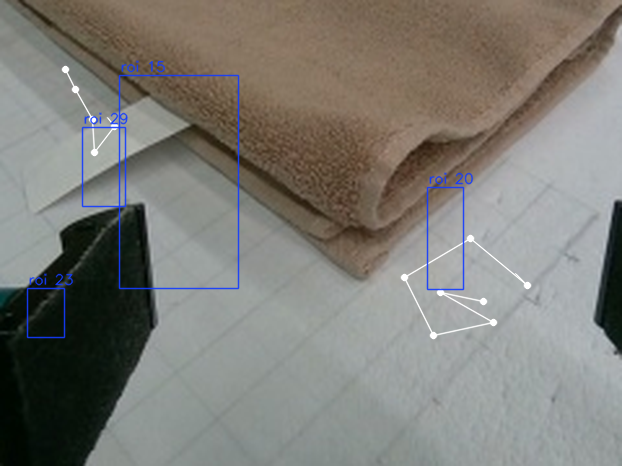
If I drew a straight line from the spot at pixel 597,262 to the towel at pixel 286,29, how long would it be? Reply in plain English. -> Around 0.156 m.
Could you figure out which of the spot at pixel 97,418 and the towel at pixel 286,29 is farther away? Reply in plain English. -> The towel at pixel 286,29, by depth.
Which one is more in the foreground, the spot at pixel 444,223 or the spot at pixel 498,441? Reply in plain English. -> The closer one is the spot at pixel 498,441.
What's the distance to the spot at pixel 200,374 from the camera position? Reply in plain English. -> It's roughly 0.169 m from the lens.
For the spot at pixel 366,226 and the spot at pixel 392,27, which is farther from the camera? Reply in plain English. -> The spot at pixel 392,27 is the more distant one.
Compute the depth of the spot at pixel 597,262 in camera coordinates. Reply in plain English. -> Depth: 0.186 m.
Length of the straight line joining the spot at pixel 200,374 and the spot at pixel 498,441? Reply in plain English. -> Looks like 0.086 m.
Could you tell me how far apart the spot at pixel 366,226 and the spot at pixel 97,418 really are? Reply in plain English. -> Around 0.112 m, point to point.
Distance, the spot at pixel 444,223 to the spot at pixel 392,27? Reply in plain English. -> Roughly 0.093 m.
